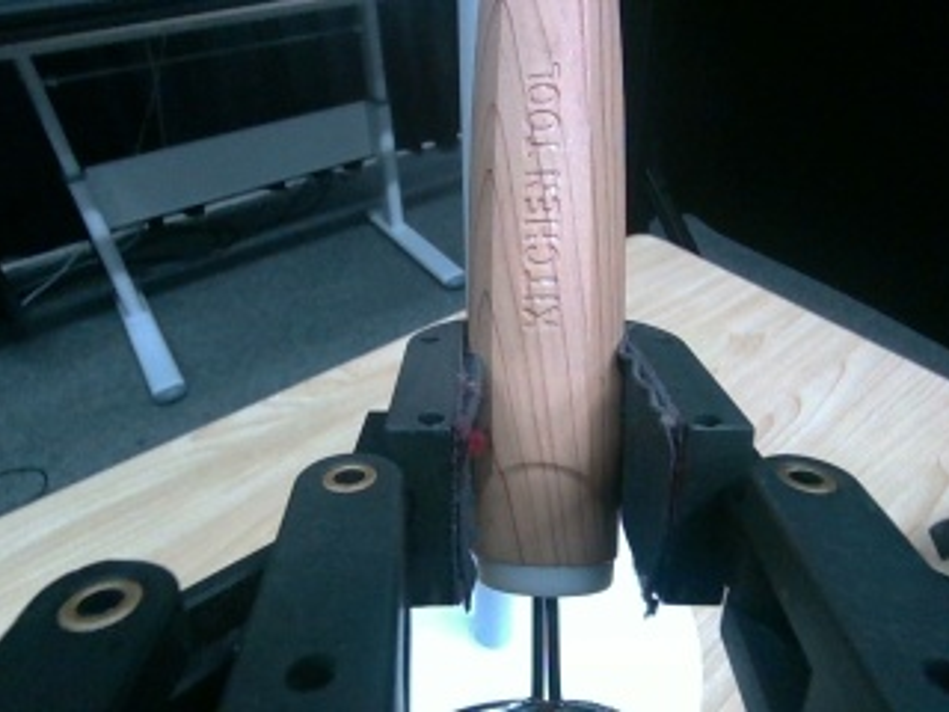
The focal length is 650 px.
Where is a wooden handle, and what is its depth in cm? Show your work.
Location: (547, 102)
Endpoints: (470, 298), (621, 298)
Size in pixels = 621 - 470 = 151 px
True size ~ 2.3 cm
Depth = focal length * true size / size in pixels = 650 * 2.3 / 151 = 9.9 cm
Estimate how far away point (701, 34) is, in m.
1.51
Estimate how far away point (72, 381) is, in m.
1.43
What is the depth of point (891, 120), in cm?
122.5
